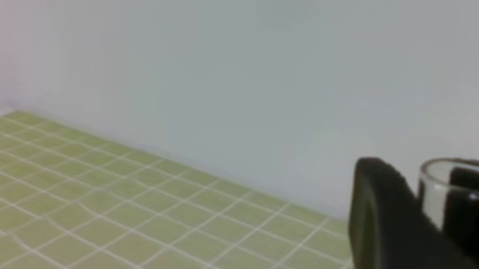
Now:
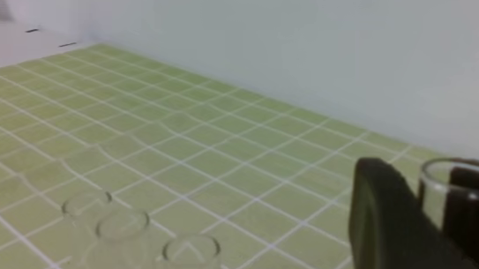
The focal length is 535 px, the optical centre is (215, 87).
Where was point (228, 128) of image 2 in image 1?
[152, 205]
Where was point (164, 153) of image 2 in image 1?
[84, 238]
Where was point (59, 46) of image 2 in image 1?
out of view
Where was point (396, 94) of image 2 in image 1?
[312, 167]
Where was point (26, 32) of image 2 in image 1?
out of view
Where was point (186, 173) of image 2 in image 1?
[107, 261]
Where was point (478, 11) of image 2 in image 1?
[382, 92]
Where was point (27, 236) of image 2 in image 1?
out of view
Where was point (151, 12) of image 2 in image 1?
[72, 81]
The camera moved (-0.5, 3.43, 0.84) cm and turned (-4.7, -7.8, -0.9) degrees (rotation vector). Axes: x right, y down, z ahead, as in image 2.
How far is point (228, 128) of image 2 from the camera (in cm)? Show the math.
In image 1: (152, 205)
Lens distortion: small
Corrected for the turn = (152, 205) rotated by (4.7, 7.8, 0.9) degrees = (224, 159)
Shift in y = 159 - 128 = 31 px
Pixels from centre = 159 - 87 = 72 px
Depth = (focal length · move down - pixels from centre · move ahead) / shift = (535 · 3.43 - 72 · 0.84) / 31 = (1835.05 - 60.48) / 31 = 1774.57 / 31 = 57.2 cm
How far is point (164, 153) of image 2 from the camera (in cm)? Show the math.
In image 1: (84, 238)
Lens distortion: small
Corrected for the turn = (84, 238) rotated by (4.7, 7.8, 0.9) degrees = (159, 187)
Shift in y = 187 - 153 = 34 px
Pixels from centre = 187 - 87 = 100 px
Depth = (focal length · move down - pixels from centre · move ahead) / shift = (535 · 3.43 - 100 · 0.84) / 34 = (1835.05 - 84) / 34 = 1751.05 / 34 = 51.5 cm
